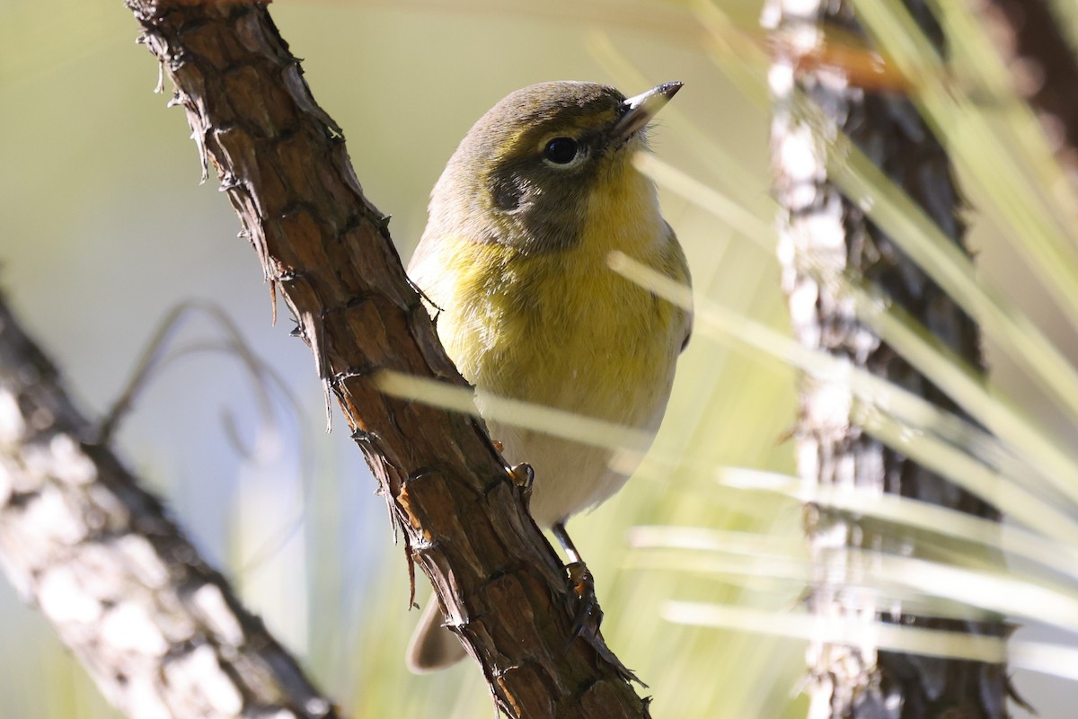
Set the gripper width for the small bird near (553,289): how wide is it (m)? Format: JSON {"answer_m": 0.050}
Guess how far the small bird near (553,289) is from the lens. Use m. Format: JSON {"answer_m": 0.307}
